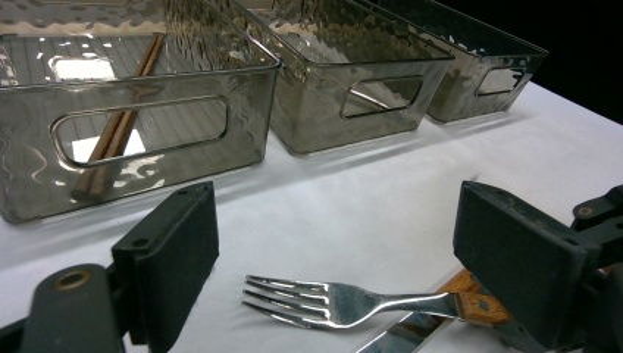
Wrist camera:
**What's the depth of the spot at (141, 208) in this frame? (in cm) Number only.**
18.5

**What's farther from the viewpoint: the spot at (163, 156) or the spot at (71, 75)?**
spot at (71, 75)

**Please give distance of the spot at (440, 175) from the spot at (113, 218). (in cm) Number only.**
24.2

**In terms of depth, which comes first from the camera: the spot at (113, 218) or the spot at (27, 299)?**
spot at (27, 299)

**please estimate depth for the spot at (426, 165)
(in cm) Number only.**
28.1

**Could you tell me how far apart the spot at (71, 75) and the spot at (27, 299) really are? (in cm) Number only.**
22.0

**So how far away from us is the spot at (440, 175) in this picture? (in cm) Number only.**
27.3

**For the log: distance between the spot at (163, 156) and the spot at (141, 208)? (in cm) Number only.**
3.3

